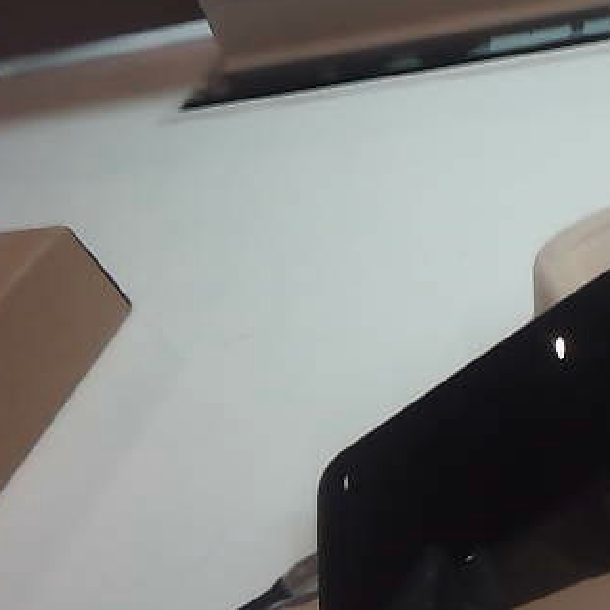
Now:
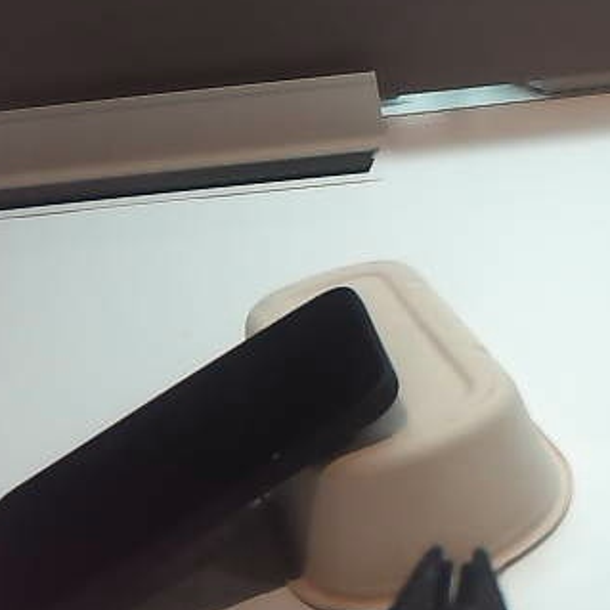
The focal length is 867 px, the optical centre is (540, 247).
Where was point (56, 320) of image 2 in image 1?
[336, 231]
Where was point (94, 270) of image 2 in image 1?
[360, 171]
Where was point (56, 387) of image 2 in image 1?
[350, 313]
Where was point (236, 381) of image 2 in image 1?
[543, 367]
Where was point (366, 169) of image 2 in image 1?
out of view
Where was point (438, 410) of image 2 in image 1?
out of view
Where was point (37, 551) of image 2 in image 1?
[377, 532]
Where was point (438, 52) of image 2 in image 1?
out of view
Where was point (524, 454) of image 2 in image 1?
out of view
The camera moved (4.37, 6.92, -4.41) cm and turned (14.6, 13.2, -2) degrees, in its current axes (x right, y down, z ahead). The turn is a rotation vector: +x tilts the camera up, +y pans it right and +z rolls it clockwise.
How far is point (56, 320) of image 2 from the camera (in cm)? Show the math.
Match in image 1: (336, 231)
Lens distortion: small
Corrected for the turn = (336, 231) rotated by (-14.6, -13.2, 2) degrees = (95, 454)
Parallax in y = 454 - 320 = 134 px
Pixels from centre = 454 - 247 = 207 px
Depth = (focal length × move down - pixels from centre × move ahead) / parallax = (867 × 6.92 - 207 × (-4.41)) / 134 = (5999.64 - (-912.87)) / 134 = 6912.51 / 134 = 51.6 cm
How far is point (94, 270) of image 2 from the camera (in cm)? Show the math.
Match in image 1: (360, 171)
Lens distortion: small
Corrected for the turn = (360, 171) rotated by (-14.6, -13.2, 2) degrees = (132, 387)
Parallax in y = 387 - 270 = 117 px
Pixels from centre = 387 - 247 = 140 px
Depth = (focal length × move down - pixels from centre × move ahead) / parallax = (867 × 6.92 - 140 × (-4.41)) / 117 = (5999.64 - (-617.4)) / 117 = 6617.04 / 117 = 56.6 cm
